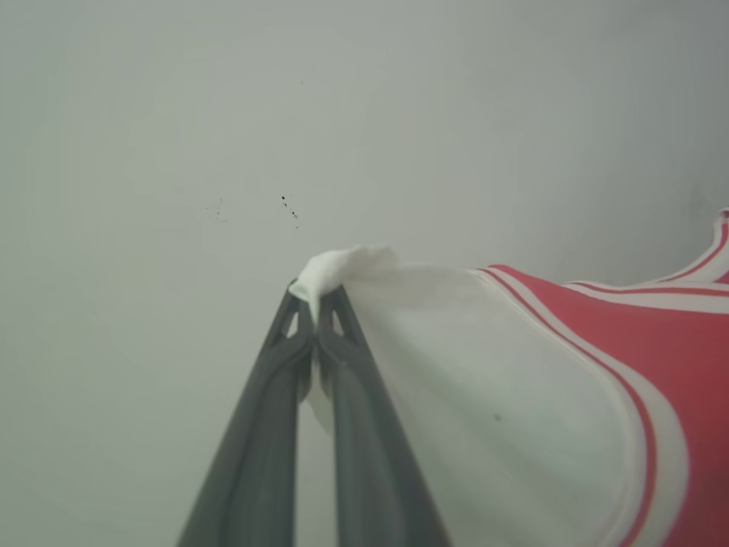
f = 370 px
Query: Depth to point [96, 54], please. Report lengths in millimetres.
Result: It's 393 millimetres away.
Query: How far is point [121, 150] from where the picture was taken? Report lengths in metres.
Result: Around 0.412 metres.
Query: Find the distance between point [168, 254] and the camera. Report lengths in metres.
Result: Estimated at 0.439 metres.
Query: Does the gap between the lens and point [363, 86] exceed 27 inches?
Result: no
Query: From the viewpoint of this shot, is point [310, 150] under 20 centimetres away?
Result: no
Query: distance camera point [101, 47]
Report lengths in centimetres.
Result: 39.3 centimetres or so.
